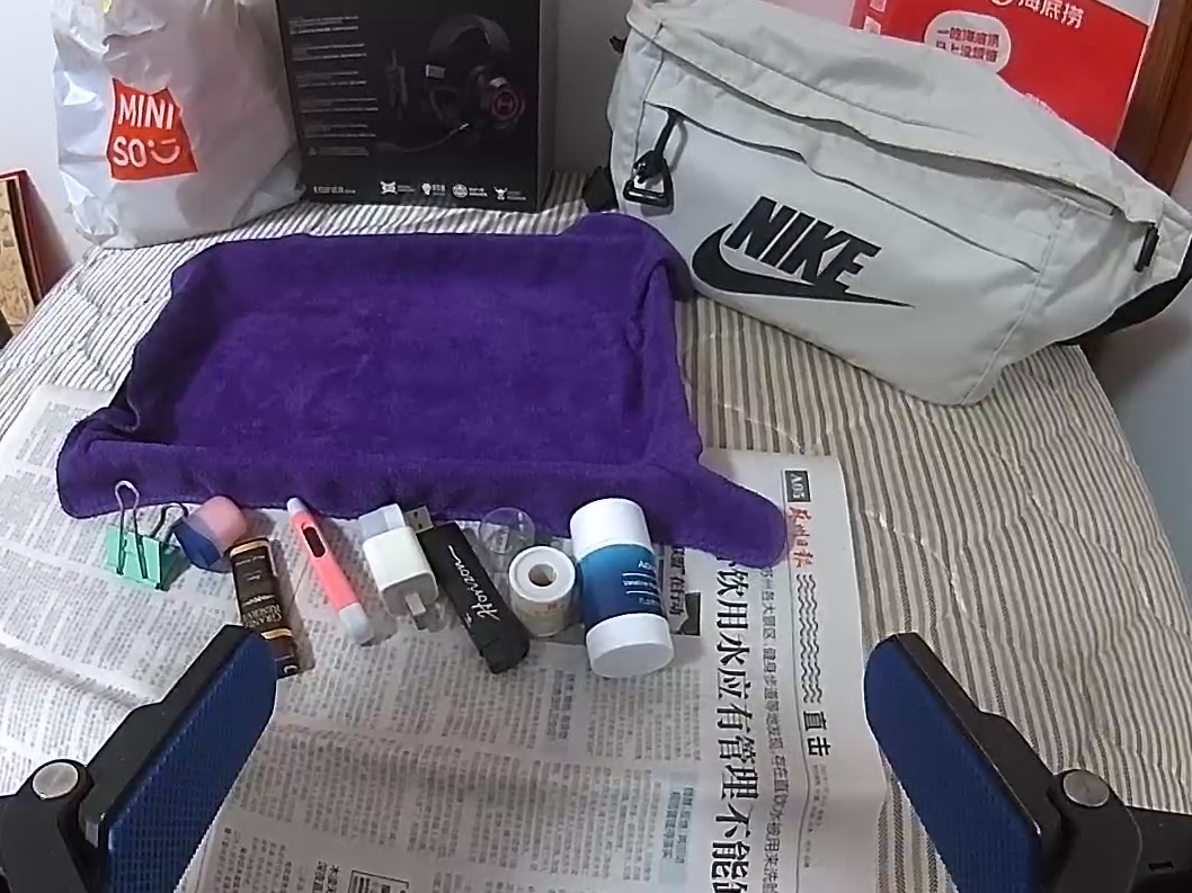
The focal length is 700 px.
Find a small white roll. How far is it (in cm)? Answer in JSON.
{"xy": [542, 576], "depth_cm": 30.7}
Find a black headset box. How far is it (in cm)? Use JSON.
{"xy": [417, 47], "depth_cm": 45.3}
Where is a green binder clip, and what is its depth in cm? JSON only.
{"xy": [148, 561], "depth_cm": 30.6}
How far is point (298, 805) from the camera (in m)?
0.24
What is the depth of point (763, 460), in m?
0.37
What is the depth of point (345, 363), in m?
0.42
